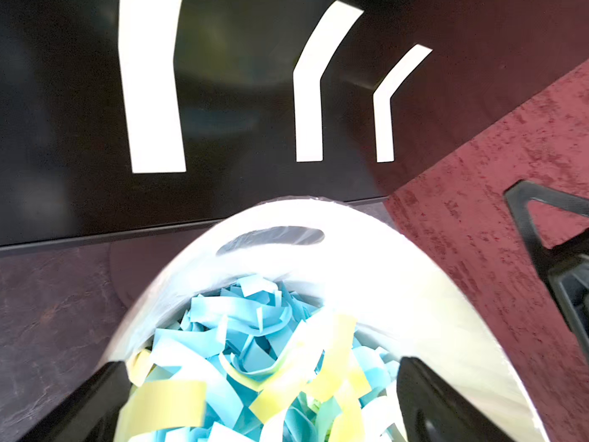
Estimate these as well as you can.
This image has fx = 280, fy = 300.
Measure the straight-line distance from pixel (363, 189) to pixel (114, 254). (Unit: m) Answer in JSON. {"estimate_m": 0.343}
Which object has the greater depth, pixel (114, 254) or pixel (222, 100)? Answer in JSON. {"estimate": "pixel (114, 254)"}
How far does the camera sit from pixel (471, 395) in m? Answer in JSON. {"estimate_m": 0.229}
